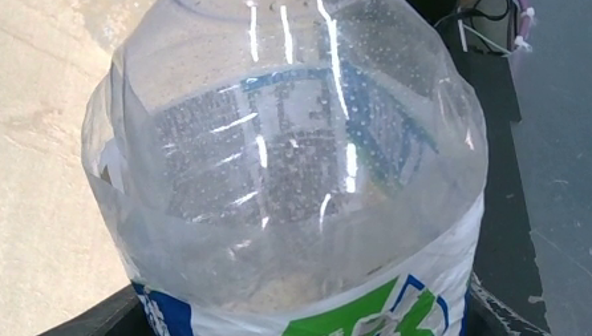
- I want to know how far the surface at (182, 312) is from the camera. Roughly is fine. Reply in plain English.
- The image puts the surface at (182, 312) at a depth of 85 millimetres.
- How far does the surface at (517, 330) lie from the point of view of this shot? Roughly is fine. Reply in plain English.
- The distance from the camera to the surface at (517, 330) is 101 millimetres.
- Compute the depth of the surface at (401, 171) in camera coordinates. Roughly is fine. Reply in plain English.
- Seen from the camera, the surface at (401, 171) lies at a depth of 84 millimetres.
- Does the surface at (414, 332) appear closer to the camera than the surface at (551, 186) in this picture? Yes or no?
- yes
- Tell me the distance from the viewpoint to the surface at (159, 280). Roughly is fine. Reply in plain English.
- From where the picture was taken, the surface at (159, 280) is about 85 millimetres away.
- Give me the range from the camera to the surface at (351, 230). Roughly is fine. Reply in plain English.
- In this image, the depth of the surface at (351, 230) is roughly 79 millimetres.
- Could you work out the distance between the surface at (351, 230) and the surface at (401, 171)? Roughly is fine. Reply in plain English.
- The direct distance between the surface at (351, 230) and the surface at (401, 171) works out to 12 millimetres.
